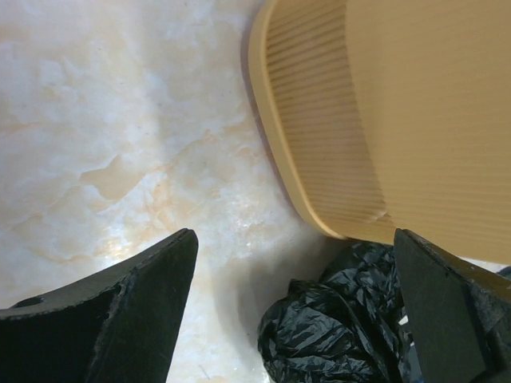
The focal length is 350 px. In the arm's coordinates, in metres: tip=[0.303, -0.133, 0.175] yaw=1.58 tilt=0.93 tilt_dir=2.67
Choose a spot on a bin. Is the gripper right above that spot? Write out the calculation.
Bin: at (469, 120)
Where the gripper would land: (191, 202)
Offset right in the image ≈ 0.076 m
Offset up in the image ≈ 0.051 m
Image right, in the arm's axes = (cos(yaw), sin(yaw)) = (cos(1.58), sin(1.58)) = (-0.009, 1.000)
Image up, in the arm's axes = (-sin(yaw), cos(yaw)) = (-1.000, -0.009)
Move = offset right × image right + offset up × image up = 0.076 × (-0.009, 1.000) + 0.051 × (-1.000, -0.009) = (-0.052, 0.076) m
New position = tip + move = (0.303, -0.133) + (-0.052, 0.076) = (0.251, -0.057) m
Distance to move = √((-0.052)² + 0.076²) = 0.092 m
Lined up (within 0.02 m)? 0.092 ≥ 0.02, so no
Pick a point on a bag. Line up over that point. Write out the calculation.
Bag: at (341, 327)
Where the gripper would land: (191, 202)
Offset right in the image ≈ 0.107 m
Offset up in the image ≈ -0.107 m
Image right, in the arm's axes = (cos(yaw), sin(yaw)) = (cos(1.58), sin(1.58)) = (-0.009, 1.000)
Image up, in the arm's axes = (-sin(yaw), cos(yaw)) = (-1.000, -0.009)
Move = offset right × image right + offset up × image up = 0.107 × (-0.009, 1.000) + (-0.107) × (-1.000, -0.009) = (0.106, 0.108) m
New position = tip + move = (0.303, -0.133) + (0.106, 0.108) = (0.409, -0.025) m
Distance to move = √(0.106² + 0.108²) = 0.151 m
Lined up before moving (within 0.02 m)? 0.151 ≥ 0.02, so no
